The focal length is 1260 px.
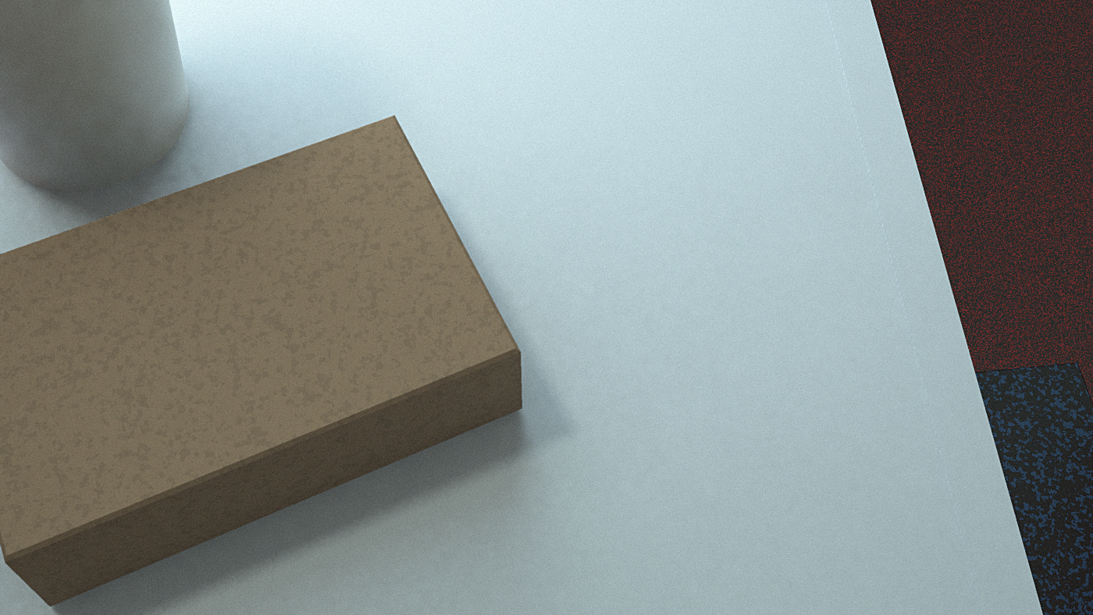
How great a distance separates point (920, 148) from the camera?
2067 millimetres

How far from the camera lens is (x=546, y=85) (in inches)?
12.38

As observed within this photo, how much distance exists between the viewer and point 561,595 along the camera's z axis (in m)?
0.246

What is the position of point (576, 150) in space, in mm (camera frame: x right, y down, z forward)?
(7, -38, 304)

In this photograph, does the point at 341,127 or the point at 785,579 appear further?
the point at 341,127

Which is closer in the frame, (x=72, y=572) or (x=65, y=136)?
(x=72, y=572)

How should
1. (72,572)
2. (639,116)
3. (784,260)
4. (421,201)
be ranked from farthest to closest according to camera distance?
1. (639,116)
2. (784,260)
3. (421,201)
4. (72,572)

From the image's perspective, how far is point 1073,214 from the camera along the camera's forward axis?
200.0 cm

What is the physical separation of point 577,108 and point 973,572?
14.1 cm

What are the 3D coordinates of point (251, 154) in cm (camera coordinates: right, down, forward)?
(-7.1, -3.7, 30.2)

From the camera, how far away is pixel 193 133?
0.306 metres

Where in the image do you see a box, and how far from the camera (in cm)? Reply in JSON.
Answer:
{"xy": [235, 357], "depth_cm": 24.4}

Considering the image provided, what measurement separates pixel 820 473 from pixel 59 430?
15.0cm

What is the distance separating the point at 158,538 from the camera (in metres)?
0.241

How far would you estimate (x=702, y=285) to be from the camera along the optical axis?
0.284m

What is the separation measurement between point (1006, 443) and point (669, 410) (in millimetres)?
784

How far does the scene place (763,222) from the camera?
0.961ft

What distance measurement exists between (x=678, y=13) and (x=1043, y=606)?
2.377 feet
